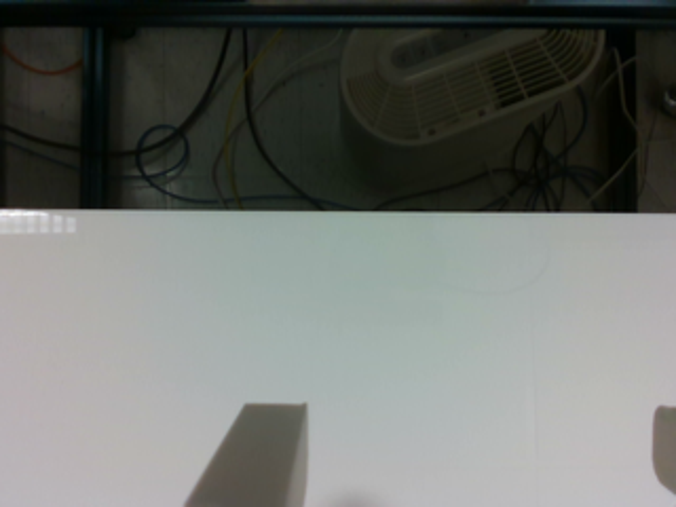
distance camera the spot at <220, 277>
The distance from the camera to the spot at <220, 277> is 0.46 meters.
Checking: how far is the spot at <108, 235> from my camera right now?
In camera coordinates, the spot at <108, 235> has a depth of 0.46 meters.
Calculate the distance from the spot at <451, 440> to the spot at <588, 94>.
The spot at <588, 94> lies at a distance from the spot at <451, 440> of about 1.36 meters.
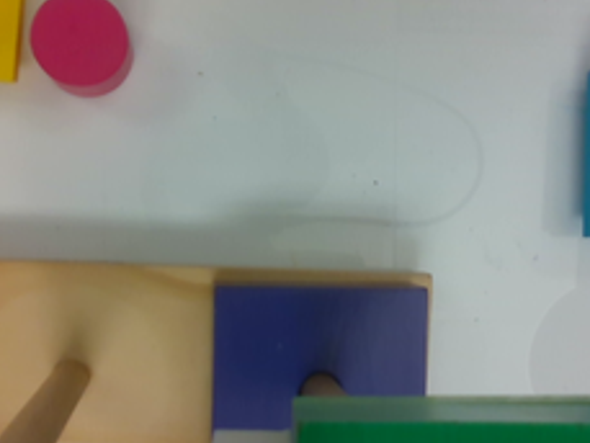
distance camera the spot at <207, 341>
The distance from the camera to the spot at <207, 341> is 0.30 meters.
Checking: how far is the spot at <176, 315> from my camera right now?
In camera coordinates, the spot at <176, 315> has a depth of 0.30 meters.
Calculate the distance from the spot at <207, 341> to the spot at <289, 400>.
The spot at <289, 400> lies at a distance from the spot at <207, 341> of about 0.04 meters.
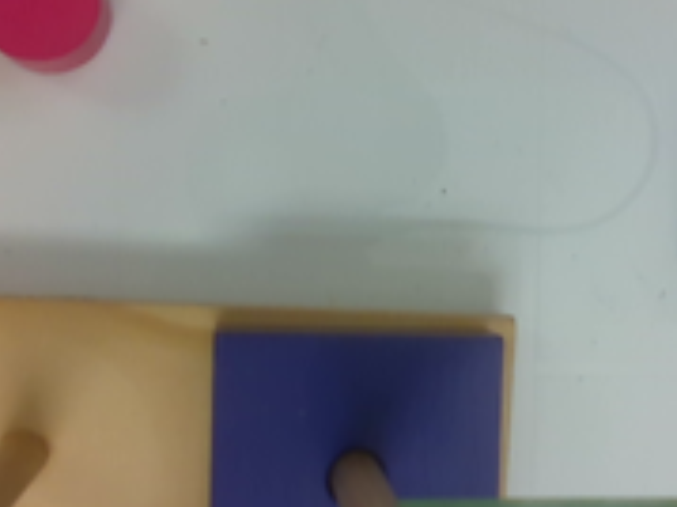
distance camera the spot at <535, 353>
The distance from the camera to the spot at <535, 353> is 0.35 meters.
Checking: how far is the spot at <255, 266> from my camera right now?
In camera coordinates, the spot at <255, 266> has a depth of 0.35 meters.
Calculate the distance from the spot at <588, 293> to the spot at <542, 13>.
The spot at <542, 13> lies at a distance from the spot at <588, 293> of about 0.09 meters.
